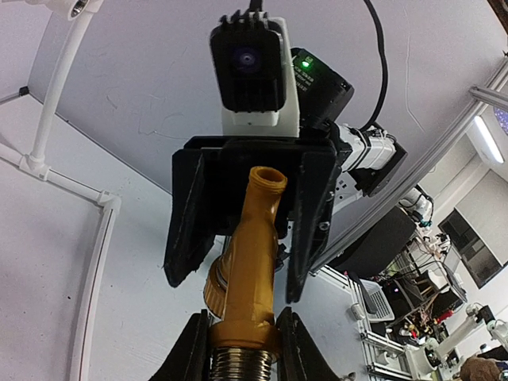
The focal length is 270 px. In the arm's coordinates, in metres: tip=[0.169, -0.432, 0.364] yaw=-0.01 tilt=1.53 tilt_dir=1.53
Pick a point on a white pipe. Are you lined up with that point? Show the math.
White pipe: at (80, 25)
Spot straight below the gripper: (248, 322)
Gap right in the image ≈ -0.288 m
Gap up in the image ≈ 0.309 m
Image right, in the arm's axes = (cos(yaw), sin(yaw)) = (cos(-0.01), sin(-0.01)) = (1.000, -0.010)
Image up, in the arm's axes = (-sin(yaw), cos(yaw)) = (0.010, 1.000)
Move = gap right × image right + gap up × image up = -0.288 × (1.000, -0.010) + 0.309 × (0.010, 1.000) = (-0.285, 0.312) m
New position = tip + move = (0.169, -0.432) + (-0.285, 0.312) = (-0.116, -0.120) m
Length of the move = √((-0.285)² + 0.312²) = 0.423 m
Lined up (within 0.02 m)? 0.423 ≥ 0.02, so no
